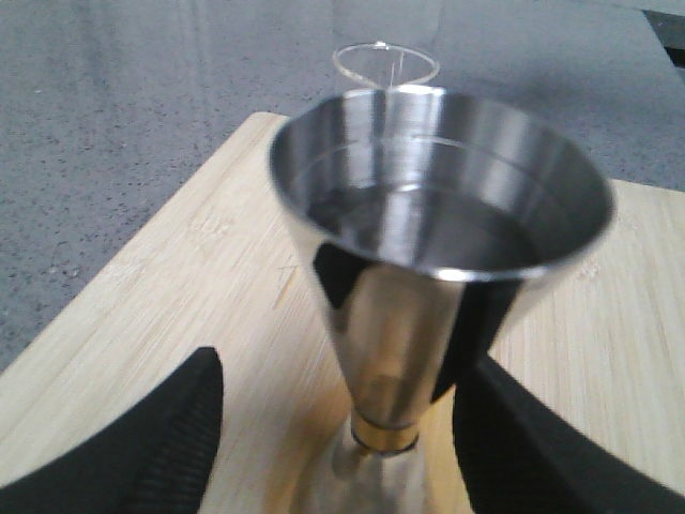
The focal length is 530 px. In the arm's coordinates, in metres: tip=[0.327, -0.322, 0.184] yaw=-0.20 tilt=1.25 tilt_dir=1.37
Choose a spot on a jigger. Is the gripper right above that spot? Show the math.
Jigger: at (439, 208)
Spot straight below the gripper: (341, 385)
Gap right in the image ≈ 0.016 m
Gap up in the image ≈ 0.009 m
Image right, in the arm's axes = (cos(yaw), sin(yaw)) = (cos(-0.20), sin(-0.20)) = (0.980, -0.199)
Image up, in the arm's axes = (-sin(yaw), cos(yaw)) = (0.199, 0.980)
Move = gap right · image right + gap up · image up = 0.016 · (0.980, -0.199) + 0.009 · (0.199, 0.980) = (0.017, 0.006) m
New position = tip + move = (0.327, -0.322) + (0.017, 0.006) = (0.344, -0.316) m
Distance to move = √(0.017² + 0.006²) = 0.018 m
Lined up (within 0.02 m)? 0.018 < 0.02, so yes
